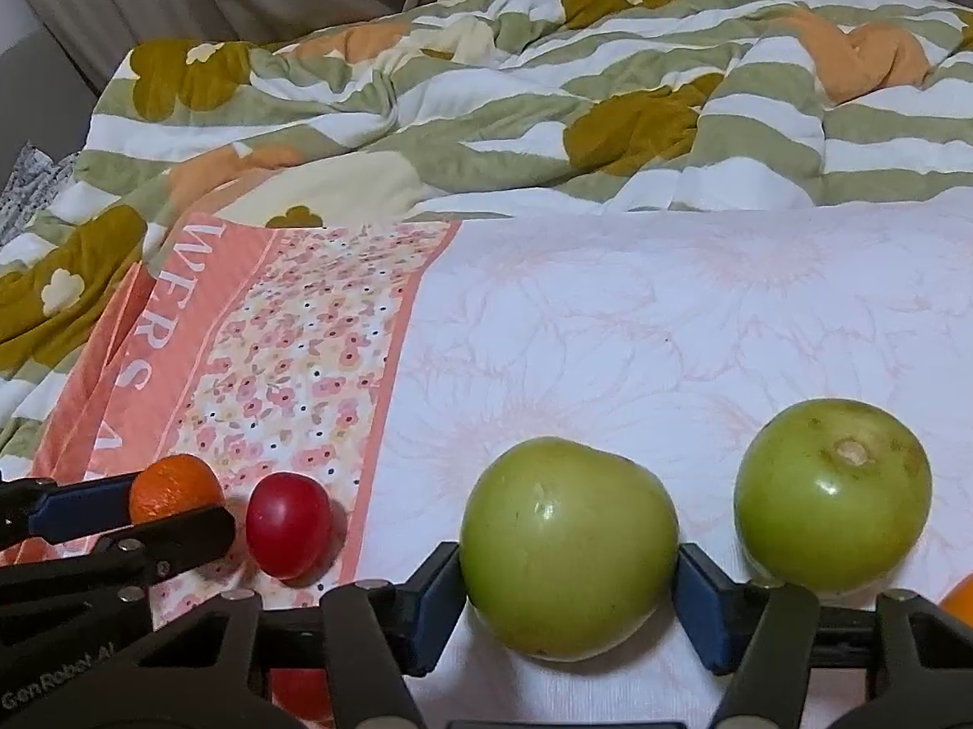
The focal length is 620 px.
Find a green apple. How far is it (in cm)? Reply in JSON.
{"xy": [566, 533], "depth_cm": 12.0}
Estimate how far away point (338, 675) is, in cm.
6.7
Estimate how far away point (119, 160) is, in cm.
72.7
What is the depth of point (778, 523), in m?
0.134
